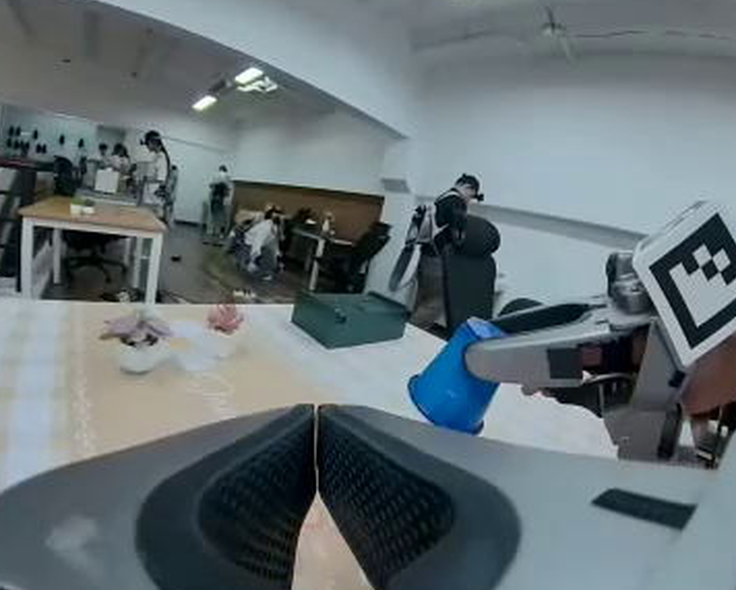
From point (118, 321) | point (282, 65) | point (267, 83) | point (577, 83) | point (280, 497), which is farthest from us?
point (267, 83)

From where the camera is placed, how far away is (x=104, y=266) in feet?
8.025

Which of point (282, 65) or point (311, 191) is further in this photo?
point (311, 191)

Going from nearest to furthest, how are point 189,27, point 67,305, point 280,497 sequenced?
point 280,497, point 67,305, point 189,27

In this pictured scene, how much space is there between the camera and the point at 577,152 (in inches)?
98.80

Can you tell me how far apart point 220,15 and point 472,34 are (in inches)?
96.93

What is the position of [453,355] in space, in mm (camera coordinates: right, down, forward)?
(65, 46, 241)

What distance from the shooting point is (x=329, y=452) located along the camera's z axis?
97mm

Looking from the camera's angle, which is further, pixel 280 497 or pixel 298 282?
pixel 298 282

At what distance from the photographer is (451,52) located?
9.557 ft

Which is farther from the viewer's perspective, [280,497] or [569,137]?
[569,137]

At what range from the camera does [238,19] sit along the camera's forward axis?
1.698 metres

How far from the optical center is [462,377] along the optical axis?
0.233 m

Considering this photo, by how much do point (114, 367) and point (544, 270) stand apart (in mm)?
3260

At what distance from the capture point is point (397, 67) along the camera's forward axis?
2974 mm

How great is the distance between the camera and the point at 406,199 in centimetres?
366.8

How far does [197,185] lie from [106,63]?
8.748 feet

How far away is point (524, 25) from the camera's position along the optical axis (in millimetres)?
2221

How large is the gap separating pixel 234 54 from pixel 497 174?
268.9cm

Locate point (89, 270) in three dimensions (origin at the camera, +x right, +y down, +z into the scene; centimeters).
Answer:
(-264.4, -17.1, 228.0)

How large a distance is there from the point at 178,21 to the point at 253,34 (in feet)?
1.966

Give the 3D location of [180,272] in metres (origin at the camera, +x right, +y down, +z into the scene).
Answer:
(-2.114, -0.223, 3.144)

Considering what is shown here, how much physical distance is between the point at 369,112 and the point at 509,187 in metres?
1.595
